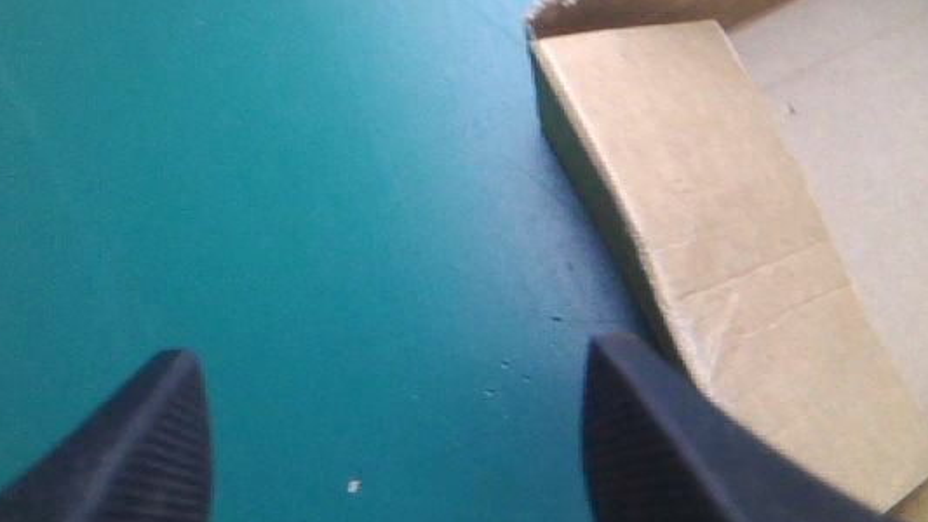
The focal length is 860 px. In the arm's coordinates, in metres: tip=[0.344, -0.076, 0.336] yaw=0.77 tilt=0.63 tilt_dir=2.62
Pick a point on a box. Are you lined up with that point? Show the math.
Box: pixel (721, 240)
Going straight down, the gripper lands at: (514, 391)
Offset right in the picture: about 0.075 m
Offset up in the picture: about 0.047 m
Picture right, in the arm's axes = (cos(yaw), sin(yaw)) = (cos(0.77), sin(0.77)) = (0.718, 0.696)
Picture up, in the arm's axes = (-sin(yaw), cos(yaw)) = (-0.696, 0.718)
Move = offset right * picture right + offset up * picture up = 0.075 * (0.718, 0.696) + 0.047 * (-0.696, 0.718) = (0.021, 0.086) m
New position = tip + move = (0.344, -0.076) + (0.021, 0.086) = (0.365, 0.010) m
Length of the move = sqrt(0.021^2 + 0.086^2) = 0.089 m
Lined up (within 0.02 m)? 0.089 >= 0.02, so no
